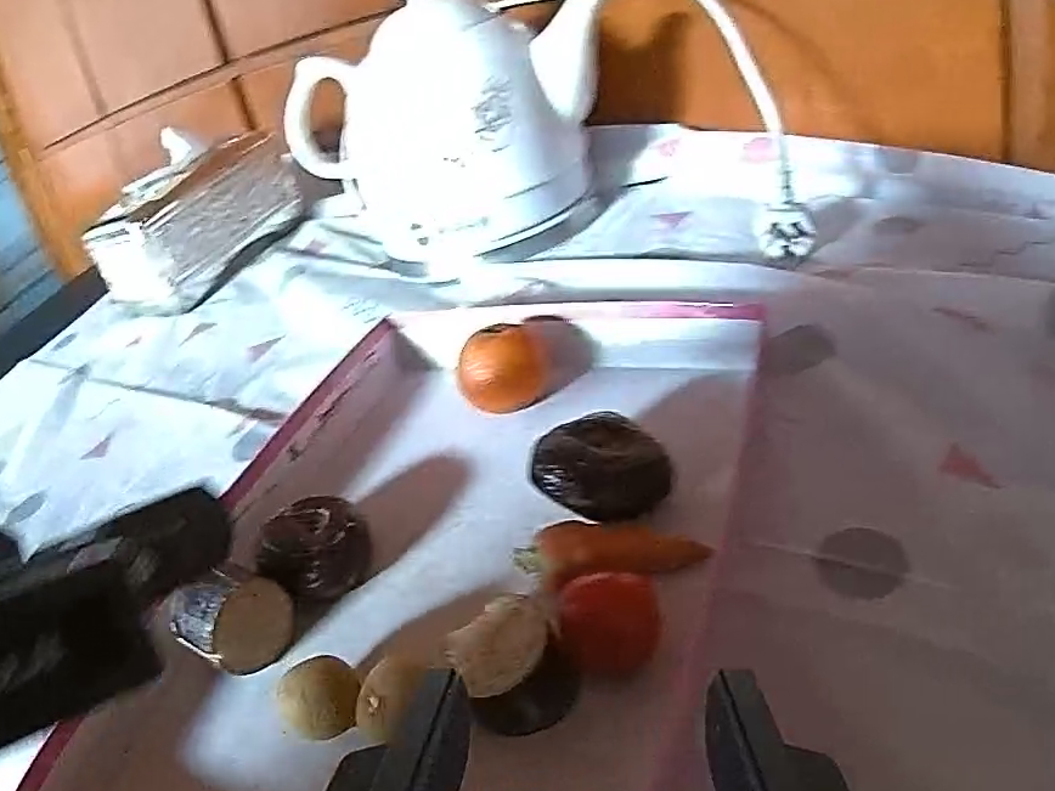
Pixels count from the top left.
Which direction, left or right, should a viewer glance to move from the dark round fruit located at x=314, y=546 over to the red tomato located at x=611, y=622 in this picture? right
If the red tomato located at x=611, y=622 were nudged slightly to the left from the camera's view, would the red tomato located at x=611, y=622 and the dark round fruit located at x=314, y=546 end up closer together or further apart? closer together
